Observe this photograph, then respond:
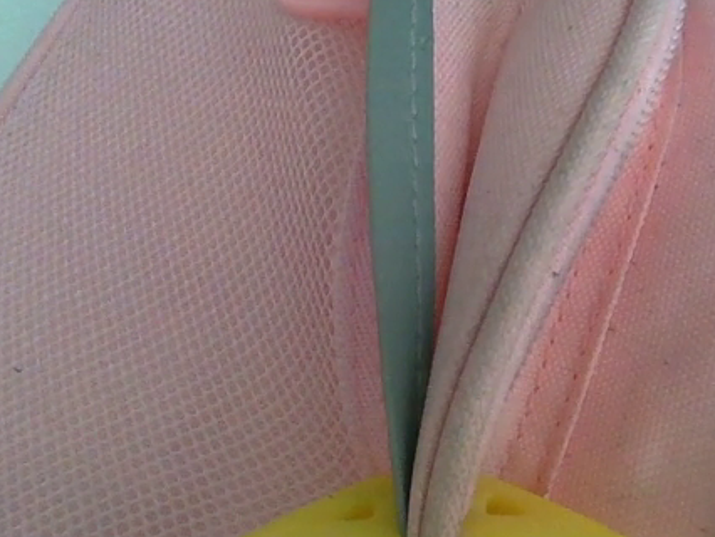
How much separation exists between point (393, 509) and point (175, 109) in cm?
12.6

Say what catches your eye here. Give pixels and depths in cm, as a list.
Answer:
- student bag (135, 284): 15.5 cm

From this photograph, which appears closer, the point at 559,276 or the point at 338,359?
the point at 559,276

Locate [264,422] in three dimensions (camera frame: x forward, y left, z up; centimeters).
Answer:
(13.5, 1.8, -3.1)

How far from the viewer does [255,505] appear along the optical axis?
12.7cm

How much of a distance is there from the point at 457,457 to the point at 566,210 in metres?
0.035

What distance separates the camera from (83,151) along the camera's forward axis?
0.173 metres

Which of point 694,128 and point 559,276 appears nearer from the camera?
point 559,276

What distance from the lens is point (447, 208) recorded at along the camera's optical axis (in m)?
0.106

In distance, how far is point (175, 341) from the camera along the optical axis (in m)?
0.146

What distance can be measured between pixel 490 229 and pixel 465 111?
0.034m

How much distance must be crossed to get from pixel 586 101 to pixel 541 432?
4.8cm

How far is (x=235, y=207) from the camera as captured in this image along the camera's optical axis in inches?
6.22

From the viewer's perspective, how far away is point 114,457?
0.447ft

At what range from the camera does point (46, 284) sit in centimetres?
16.0

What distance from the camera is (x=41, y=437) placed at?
0.142 meters

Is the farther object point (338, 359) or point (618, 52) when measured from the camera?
point (338, 359)

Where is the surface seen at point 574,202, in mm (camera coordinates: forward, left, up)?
(85, -29, 9)
